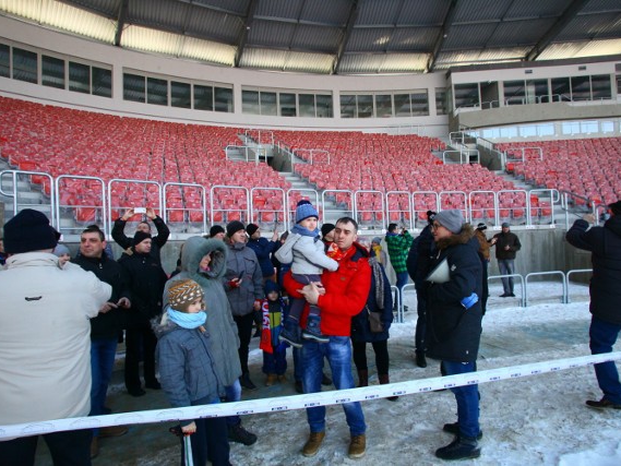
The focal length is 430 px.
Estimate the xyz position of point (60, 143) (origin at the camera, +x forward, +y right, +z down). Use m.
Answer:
(13.11, -7.67, -2.74)

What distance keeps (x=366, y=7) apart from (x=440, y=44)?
5.29 metres

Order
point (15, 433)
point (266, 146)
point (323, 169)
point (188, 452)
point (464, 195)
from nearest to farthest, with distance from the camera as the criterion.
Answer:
point (15, 433) → point (188, 452) → point (464, 195) → point (323, 169) → point (266, 146)

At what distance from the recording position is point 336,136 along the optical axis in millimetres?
23606

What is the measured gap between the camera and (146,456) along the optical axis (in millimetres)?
3216

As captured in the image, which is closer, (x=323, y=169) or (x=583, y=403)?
(x=583, y=403)

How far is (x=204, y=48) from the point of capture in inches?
990

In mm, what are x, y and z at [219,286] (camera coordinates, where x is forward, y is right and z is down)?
(3177, -670, 395)

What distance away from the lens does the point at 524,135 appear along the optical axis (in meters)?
25.2

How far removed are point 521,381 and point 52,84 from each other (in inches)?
887

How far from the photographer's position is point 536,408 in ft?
12.5

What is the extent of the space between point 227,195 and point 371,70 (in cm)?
2139

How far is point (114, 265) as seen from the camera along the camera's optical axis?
3.93m

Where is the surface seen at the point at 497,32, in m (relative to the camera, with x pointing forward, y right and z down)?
(27.33, 11.72, -12.62)

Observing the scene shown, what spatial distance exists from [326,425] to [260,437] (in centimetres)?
57

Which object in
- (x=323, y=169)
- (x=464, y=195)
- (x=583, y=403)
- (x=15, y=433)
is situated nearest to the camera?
(x=15, y=433)

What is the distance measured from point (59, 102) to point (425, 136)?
1927cm

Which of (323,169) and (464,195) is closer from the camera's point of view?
(464,195)

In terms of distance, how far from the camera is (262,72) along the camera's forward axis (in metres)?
25.6

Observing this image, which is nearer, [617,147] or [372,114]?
[617,147]

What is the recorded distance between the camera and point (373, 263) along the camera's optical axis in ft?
13.5

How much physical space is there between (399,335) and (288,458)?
11.8ft

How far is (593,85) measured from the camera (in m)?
26.5
